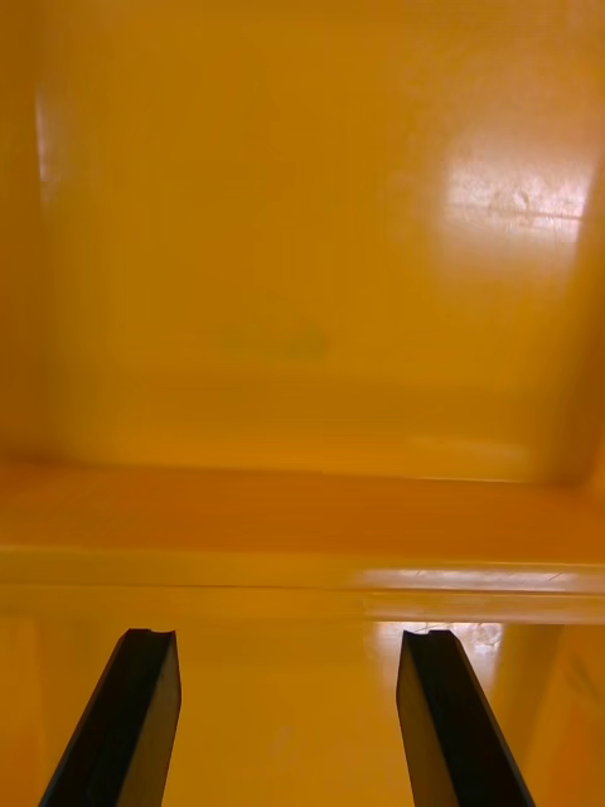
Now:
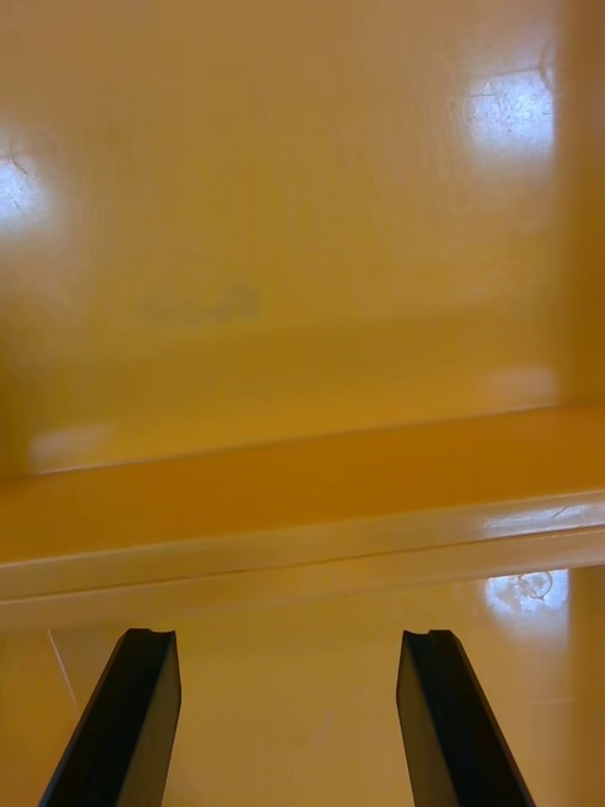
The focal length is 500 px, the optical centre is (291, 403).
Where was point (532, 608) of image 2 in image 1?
[483, 652]
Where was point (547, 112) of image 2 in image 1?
[569, 247]
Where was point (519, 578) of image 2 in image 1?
[479, 625]
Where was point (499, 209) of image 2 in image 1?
[520, 314]
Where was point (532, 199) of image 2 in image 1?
[546, 311]
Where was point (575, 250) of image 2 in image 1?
[571, 357]
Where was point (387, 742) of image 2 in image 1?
[334, 765]
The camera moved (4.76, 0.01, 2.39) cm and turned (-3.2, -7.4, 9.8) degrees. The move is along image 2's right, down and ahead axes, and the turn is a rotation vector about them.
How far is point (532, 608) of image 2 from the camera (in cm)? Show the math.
Same point in image 1: (483, 652)
Lens distortion: small
Corrected for the turn = (483, 652) rotated by (3.2, 7.4, -9.8) degrees = (595, 590)
Parallax in x = 595 − 532 = 63 px
Pixels from centre = 595 − 291 = 304 px
Depth = (focal length × move right − pixels from centre × move ahead) / parallax = (500 × 4.76 − 304 × 2.39) / 63 = (2380 − 726.56) / 63 = 1653.44 / 63 = 26.2 cm
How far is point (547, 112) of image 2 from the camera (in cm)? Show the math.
Same point in image 1: (569, 247)
Lens distortion: small
Corrected for the turn = (569, 247) rotated by (3.2, 7.4, -9.8) degrees = (630, 145)
Parallax in x = 630 − 547 = 83 px
Pixels from centre = 630 − 291 = 339 px
Depth = (focal length × move right − pixels from centre × move ahead) / parallax = (500 × 4.76 − 339 × 2.39) / 83 = (2380 − 810.21) / 83 = 1569.79 / 83 = 18.9 cm
